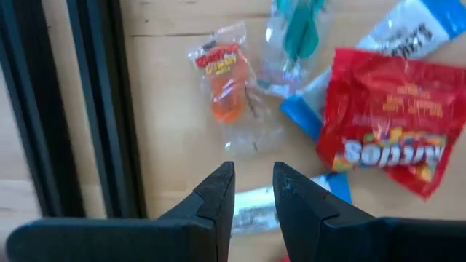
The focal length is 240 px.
(1) Nudging the red packet at 383,126 sideways with fingers on its left side in the camera's view: away from the gripper or toward the gripper?
A: toward the gripper
B: away from the gripper
Solution: B: away from the gripper
(2) Would sliding the white-and-blue wrapper at 255,209 rightward in the image start closing the horizontal gap to the red packet at 383,126?
A: yes
B: no
Solution: A: yes
